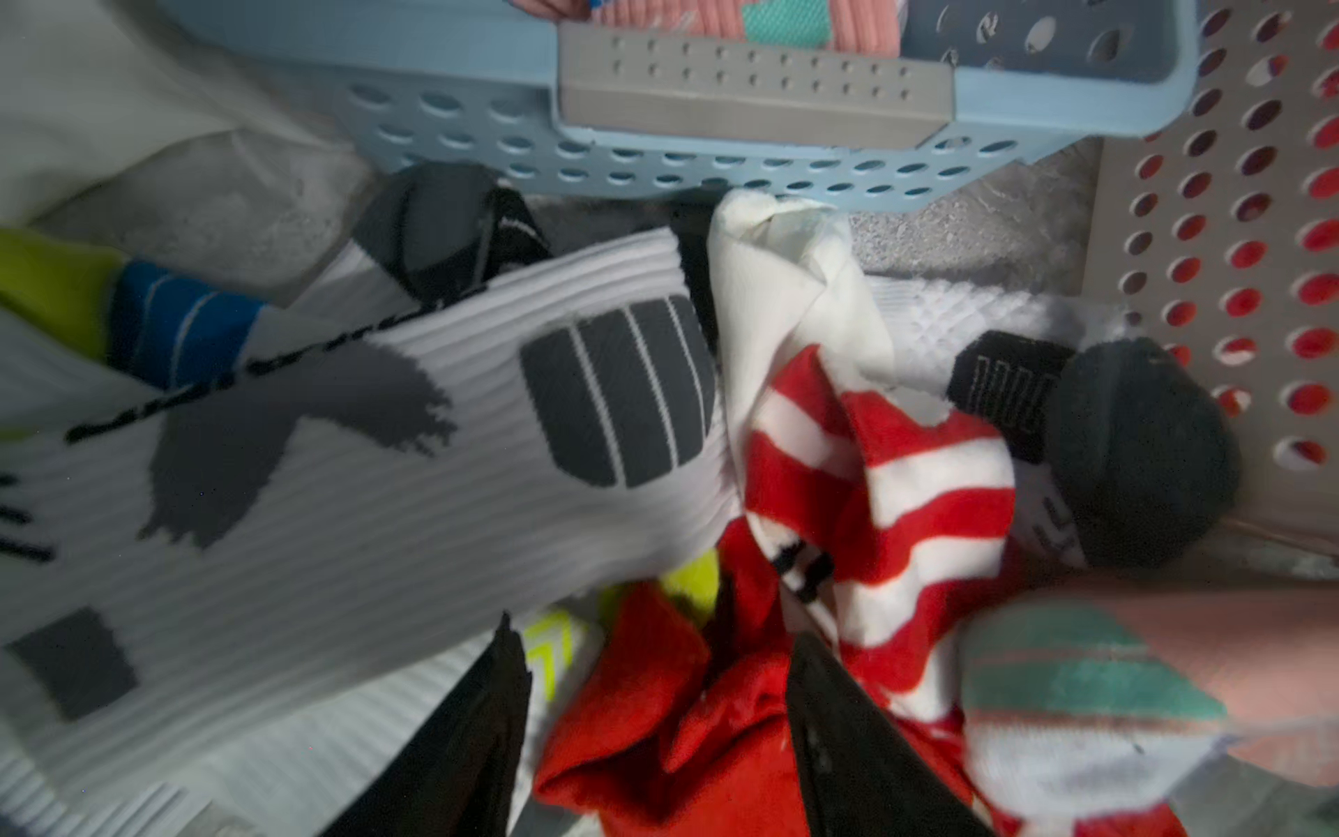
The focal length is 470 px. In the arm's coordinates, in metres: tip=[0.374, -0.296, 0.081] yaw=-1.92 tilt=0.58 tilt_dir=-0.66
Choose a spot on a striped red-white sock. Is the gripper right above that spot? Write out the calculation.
Striped red-white sock: pixel (905, 471)
Spot straight below the gripper: (640, 612)
Gap right in the image ≈ 0.066 m
Gap up in the image ≈ 0.034 m
Image right, in the arm's axes = (cos(yaw), sin(yaw)) = (cos(-1.92), sin(-1.92)) = (-0.342, -0.940)
Image up, in the arm's axes = (-sin(yaw), cos(yaw)) = (0.940, -0.342)
Move = gap right * image right + gap up * image up = 0.066 * (-0.342, -0.940) + 0.034 * (0.940, -0.342) = (0.009, -0.074) m
Target = tip + move = (0.374, -0.296) + (0.009, -0.074) = (0.383, -0.370) m
Length of the move = sqrt(0.009^2 + (-0.074)^2) = 0.075 m
Lined up (within 0.02 m)? 0.075 >= 0.02, so no
